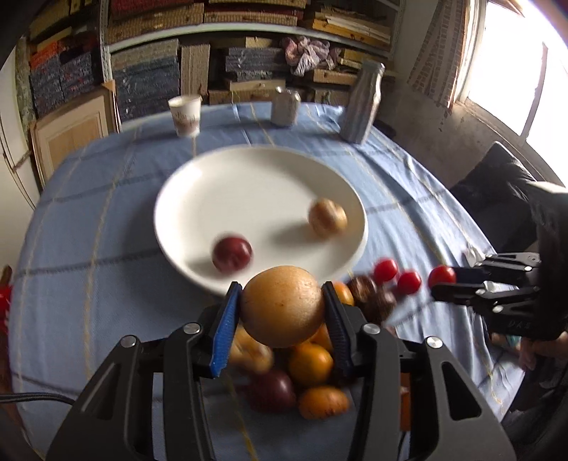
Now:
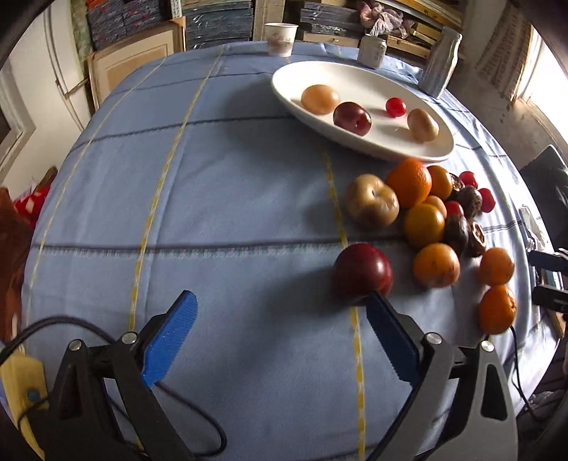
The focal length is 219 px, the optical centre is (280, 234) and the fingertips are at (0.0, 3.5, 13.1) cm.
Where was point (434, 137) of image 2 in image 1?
[340, 230]
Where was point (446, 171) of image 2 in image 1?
[351, 279]
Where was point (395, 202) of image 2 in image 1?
[265, 352]
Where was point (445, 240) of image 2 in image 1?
[331, 380]
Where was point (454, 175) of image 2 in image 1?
[362, 276]
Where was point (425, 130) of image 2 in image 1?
[327, 228]
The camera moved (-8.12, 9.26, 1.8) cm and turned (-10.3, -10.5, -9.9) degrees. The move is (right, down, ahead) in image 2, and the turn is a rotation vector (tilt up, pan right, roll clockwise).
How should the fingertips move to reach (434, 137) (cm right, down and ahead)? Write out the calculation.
In image 1: (340, 230)
Lens distortion: too large to triangulate
Depth ≈ 20.7 cm
Right of the camera ≈ 19.6 cm
Down from the camera ≈ -12.3 cm
From the fingertips = (right, down, depth) - fingertips = (19.6, -12.3, 20.7) - (0.0, 3.5, 13.1) = (19.6, -15.8, 7.6) cm
Between the fingers? no
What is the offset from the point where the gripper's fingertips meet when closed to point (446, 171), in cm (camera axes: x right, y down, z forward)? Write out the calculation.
In image 1: (351, 279)
Lens distortion: too large to triangulate
Depth ≈ 16.8 cm
Right of the camera ≈ 16.8 cm
Down from the camera ≈ -6.3 cm
From the fingertips = (right, down, depth) - fingertips = (16.8, -6.3, 16.8) - (0.0, 3.5, 13.1) = (16.8, -9.8, 3.7) cm
Between the fingers? no
